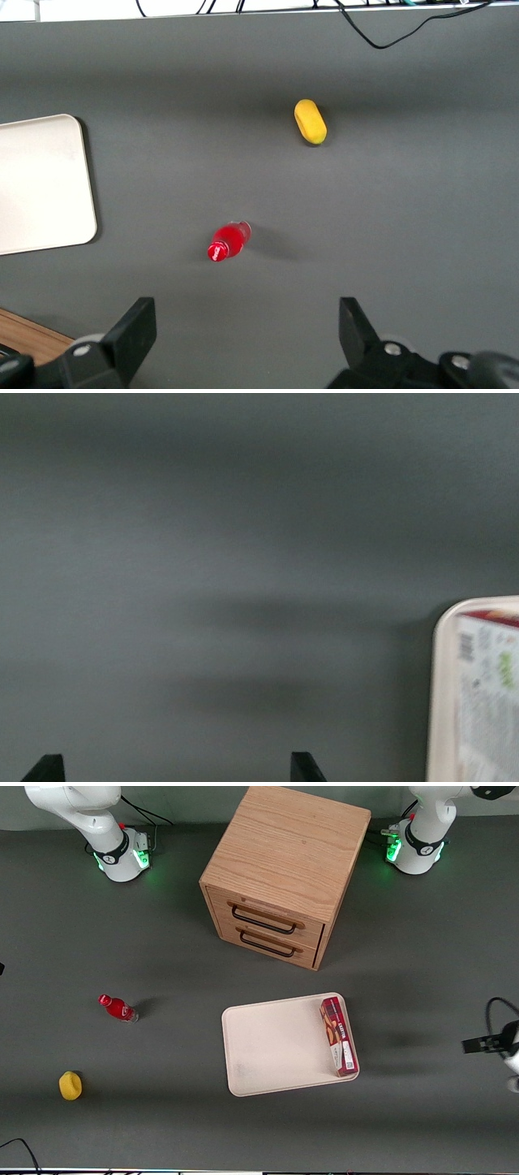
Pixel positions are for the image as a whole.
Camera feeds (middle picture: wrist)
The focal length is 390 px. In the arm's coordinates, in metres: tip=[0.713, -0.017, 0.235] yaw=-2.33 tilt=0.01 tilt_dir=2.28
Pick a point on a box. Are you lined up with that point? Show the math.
Box: pixel (489, 696)
Where the gripper would land: (190, 643)
Offset right in the image ≈ 0.275 m
Offset up in the image ≈ -0.043 m
Image right, in the arm's axes = (cos(yaw), sin(yaw)) = (cos(-2.33), sin(-2.33)) = (-0.688, -0.725)
Image up, in the arm's axes = (-sin(yaw), cos(yaw)) = (0.725, -0.688)
Move = offset right × image right + offset up × image up = 0.275 × (-0.688, -0.725) + (-0.043) × (0.725, -0.688) = (-0.220, -0.170) m
Target = tip + move = (0.713, -0.017) + (-0.220, -0.170) = (0.493, -0.187) m
Length of the move = √((-0.220)² + (-0.170)²) = 0.278 m
Lined up (within 0.02 m)? 0.278 ≥ 0.02, so no
